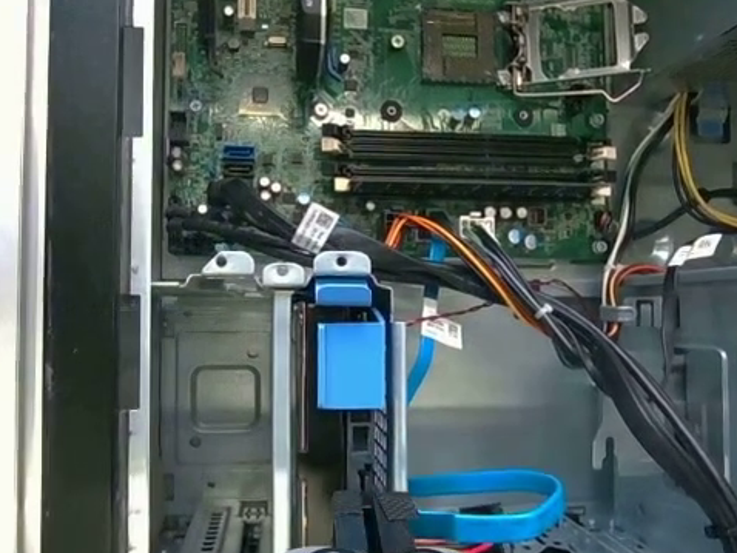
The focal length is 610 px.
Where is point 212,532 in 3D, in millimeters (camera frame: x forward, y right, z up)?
(278, -73, -119)

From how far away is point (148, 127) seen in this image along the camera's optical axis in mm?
170

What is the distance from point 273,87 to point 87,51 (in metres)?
0.17

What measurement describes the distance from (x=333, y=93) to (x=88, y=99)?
0.19m

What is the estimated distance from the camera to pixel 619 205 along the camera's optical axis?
35.9cm

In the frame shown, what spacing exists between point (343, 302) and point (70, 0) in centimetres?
11.4

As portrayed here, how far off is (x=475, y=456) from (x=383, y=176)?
0.17 metres

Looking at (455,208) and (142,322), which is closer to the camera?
(142,322)

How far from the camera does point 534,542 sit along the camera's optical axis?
1.065 ft

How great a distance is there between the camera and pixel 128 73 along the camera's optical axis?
16.7 centimetres

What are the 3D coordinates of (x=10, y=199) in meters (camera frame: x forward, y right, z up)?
(0.319, -0.195, 0.042)

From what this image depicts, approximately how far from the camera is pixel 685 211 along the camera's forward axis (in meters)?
0.37

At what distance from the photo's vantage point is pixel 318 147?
1.081ft

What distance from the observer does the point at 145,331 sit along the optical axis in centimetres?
16.7

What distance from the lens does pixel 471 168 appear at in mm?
337

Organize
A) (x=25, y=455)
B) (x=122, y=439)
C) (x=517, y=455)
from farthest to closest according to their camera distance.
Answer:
1. (x=517, y=455)
2. (x=25, y=455)
3. (x=122, y=439)

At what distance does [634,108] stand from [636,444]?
0.20 metres

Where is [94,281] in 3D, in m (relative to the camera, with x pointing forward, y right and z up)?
(0.159, -0.073, -0.001)

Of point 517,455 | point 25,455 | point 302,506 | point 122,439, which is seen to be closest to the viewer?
point 122,439

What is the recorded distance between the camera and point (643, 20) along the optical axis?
0.33 metres

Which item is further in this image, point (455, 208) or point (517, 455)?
point (517, 455)

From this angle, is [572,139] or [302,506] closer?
[302,506]

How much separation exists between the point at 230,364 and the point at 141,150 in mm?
182
